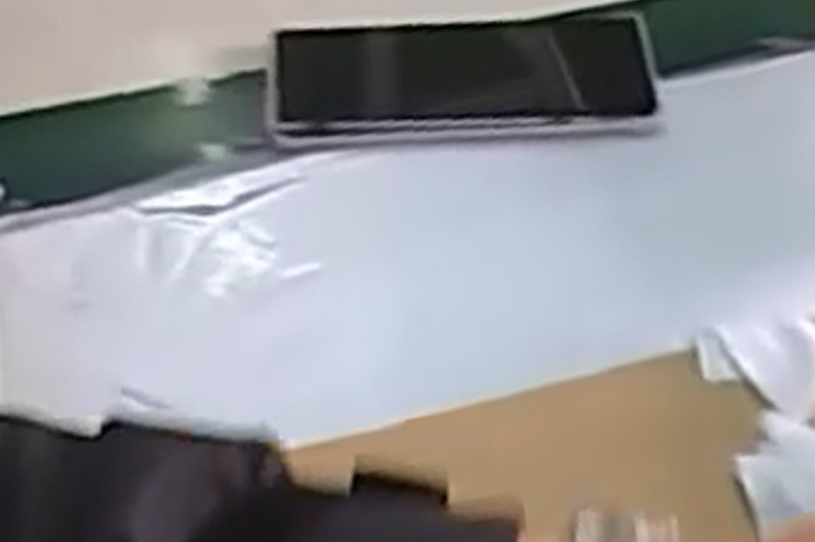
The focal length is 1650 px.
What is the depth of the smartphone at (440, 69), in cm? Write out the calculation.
Edge pixels: (267, 92), (654, 67)
Real span across the view ≈ 16.3 cm
Apparent span = √((654 − 267)² + (92 − 67)²) = 388 px
Distance from the camera = focal length × real span / apparent span = 1650 × 16.3 / 388 = 69.3 cm
